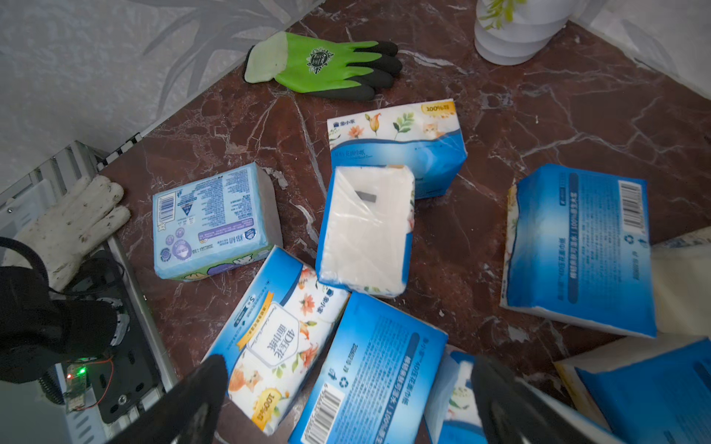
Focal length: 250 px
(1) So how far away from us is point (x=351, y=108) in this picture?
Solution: Looks like 0.375 metres.
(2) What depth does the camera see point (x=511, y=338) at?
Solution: I'd estimate 0.265 metres.
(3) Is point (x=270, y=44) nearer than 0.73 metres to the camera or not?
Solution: yes
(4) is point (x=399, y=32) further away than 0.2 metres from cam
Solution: yes
